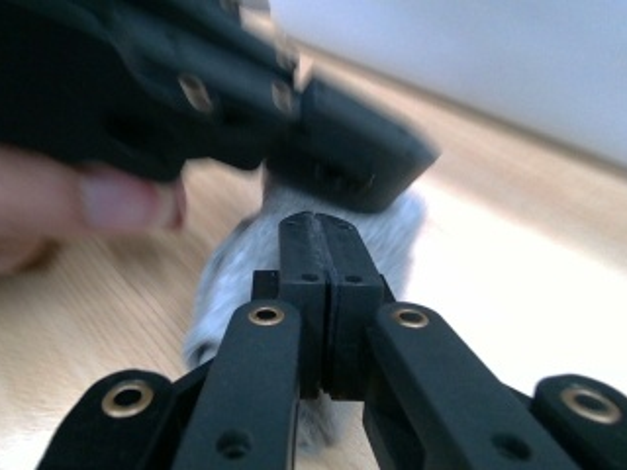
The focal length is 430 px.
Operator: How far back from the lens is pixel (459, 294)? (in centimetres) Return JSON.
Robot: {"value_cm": 14.8}
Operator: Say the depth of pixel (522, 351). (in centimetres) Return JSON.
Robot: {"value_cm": 13.4}
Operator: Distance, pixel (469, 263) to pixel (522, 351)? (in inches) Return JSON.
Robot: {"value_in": 1.3}
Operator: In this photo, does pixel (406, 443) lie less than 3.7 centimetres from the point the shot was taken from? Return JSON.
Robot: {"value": false}
